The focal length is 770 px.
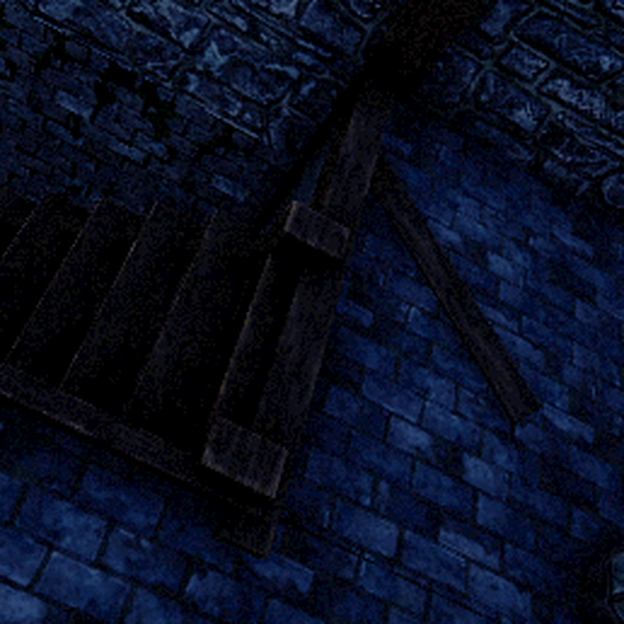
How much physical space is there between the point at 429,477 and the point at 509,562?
552 mm

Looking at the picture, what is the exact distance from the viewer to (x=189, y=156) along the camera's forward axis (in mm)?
6470

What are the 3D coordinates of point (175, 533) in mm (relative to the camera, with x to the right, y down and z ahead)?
(-598, 934, 3301)

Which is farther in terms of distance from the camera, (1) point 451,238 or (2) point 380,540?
(1) point 451,238

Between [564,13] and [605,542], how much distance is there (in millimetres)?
3109

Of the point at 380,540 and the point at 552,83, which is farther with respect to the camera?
the point at 552,83

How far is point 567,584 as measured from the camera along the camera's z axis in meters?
4.15

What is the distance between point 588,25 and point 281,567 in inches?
147

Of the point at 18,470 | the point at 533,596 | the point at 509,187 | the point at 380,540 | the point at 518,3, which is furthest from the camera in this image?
the point at 509,187

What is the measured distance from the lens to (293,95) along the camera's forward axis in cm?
577

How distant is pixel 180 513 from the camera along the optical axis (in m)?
3.35

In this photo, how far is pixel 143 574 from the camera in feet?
10.4

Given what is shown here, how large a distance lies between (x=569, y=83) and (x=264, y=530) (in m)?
3.60

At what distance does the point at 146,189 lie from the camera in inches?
272

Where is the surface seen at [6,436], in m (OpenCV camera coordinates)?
(-1.29, 0.52, 3.14)

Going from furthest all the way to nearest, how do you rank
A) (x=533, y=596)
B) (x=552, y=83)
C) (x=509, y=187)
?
(x=509, y=187), (x=552, y=83), (x=533, y=596)

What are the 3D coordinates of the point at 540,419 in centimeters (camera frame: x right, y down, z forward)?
(127, 60, 464)

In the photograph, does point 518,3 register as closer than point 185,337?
No

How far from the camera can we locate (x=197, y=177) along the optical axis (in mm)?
6652

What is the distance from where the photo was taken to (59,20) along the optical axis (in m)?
5.66

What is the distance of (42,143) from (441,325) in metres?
4.15

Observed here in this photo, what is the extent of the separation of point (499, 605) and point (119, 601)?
1.86 meters

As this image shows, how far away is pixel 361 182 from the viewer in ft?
15.9
